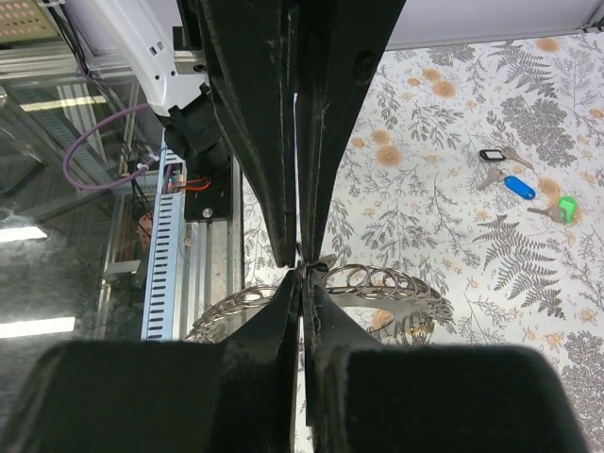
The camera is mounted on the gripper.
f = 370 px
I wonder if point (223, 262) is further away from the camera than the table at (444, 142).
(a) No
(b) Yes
a
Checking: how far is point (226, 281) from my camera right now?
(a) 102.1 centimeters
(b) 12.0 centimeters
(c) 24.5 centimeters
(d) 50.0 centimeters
d
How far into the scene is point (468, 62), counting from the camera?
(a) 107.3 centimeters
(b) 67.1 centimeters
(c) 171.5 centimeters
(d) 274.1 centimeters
b
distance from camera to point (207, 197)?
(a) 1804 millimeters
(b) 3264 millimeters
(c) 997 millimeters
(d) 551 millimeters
d
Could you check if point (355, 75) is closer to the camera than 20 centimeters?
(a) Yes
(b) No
a
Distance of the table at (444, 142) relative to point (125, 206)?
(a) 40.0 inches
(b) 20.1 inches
b
